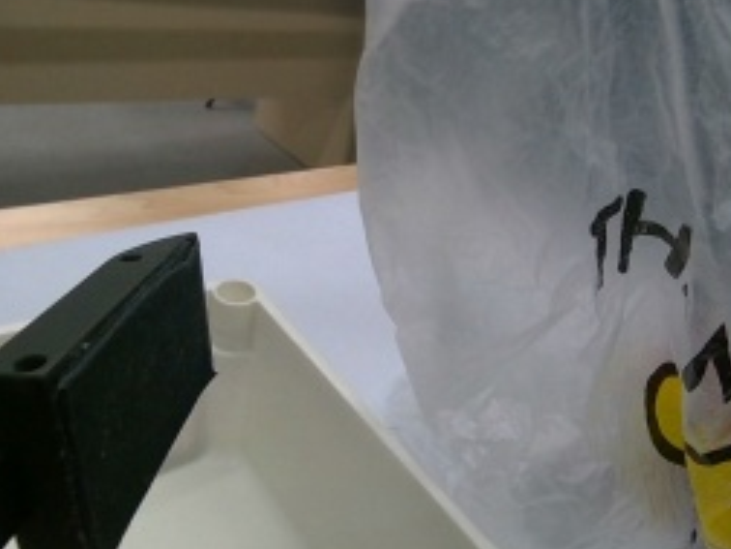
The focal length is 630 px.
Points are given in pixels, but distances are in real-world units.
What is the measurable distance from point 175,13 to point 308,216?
4.010 feet

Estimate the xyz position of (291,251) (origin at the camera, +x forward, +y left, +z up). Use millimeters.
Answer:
(444, 50, 16)

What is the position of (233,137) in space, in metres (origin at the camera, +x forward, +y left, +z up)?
(2.299, 0.470, 0.493)

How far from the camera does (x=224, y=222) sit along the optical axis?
0.459 metres

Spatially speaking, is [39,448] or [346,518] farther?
[346,518]

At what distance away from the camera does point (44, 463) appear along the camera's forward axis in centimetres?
6.9

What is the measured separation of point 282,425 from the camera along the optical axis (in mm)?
254

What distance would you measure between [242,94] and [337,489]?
1.626 meters

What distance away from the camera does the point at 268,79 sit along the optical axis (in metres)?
1.749

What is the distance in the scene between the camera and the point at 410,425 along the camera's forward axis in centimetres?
32.5

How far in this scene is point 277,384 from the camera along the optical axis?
25.4cm

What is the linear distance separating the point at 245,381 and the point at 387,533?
0.092m

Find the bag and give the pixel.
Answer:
(555, 198)

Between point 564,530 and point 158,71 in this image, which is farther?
point 158,71

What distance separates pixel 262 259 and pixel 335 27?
1525 mm

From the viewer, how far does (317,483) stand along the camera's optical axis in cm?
24.1

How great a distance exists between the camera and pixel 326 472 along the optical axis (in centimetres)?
23.5
